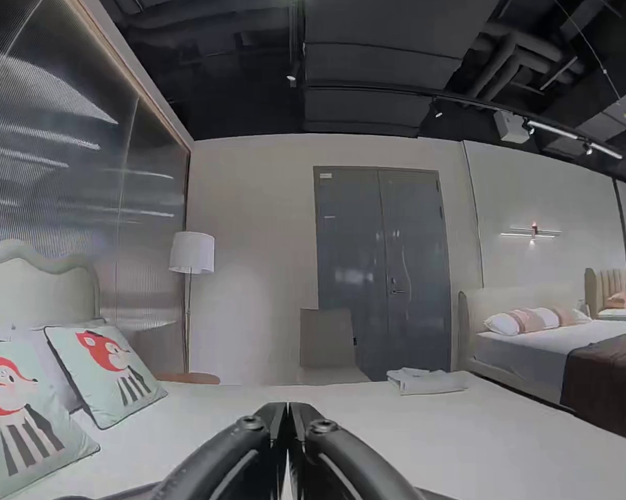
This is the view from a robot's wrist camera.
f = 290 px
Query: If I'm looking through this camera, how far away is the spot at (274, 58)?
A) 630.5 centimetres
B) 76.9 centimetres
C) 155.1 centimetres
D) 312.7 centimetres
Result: D
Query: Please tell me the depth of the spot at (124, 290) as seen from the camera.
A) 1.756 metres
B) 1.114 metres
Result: A
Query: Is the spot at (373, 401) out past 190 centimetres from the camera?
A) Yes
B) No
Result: B
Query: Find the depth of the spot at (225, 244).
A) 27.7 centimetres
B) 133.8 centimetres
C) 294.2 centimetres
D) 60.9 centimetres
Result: C
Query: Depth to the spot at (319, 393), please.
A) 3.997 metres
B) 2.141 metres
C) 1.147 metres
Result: C
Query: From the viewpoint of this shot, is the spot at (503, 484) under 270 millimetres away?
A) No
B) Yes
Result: A
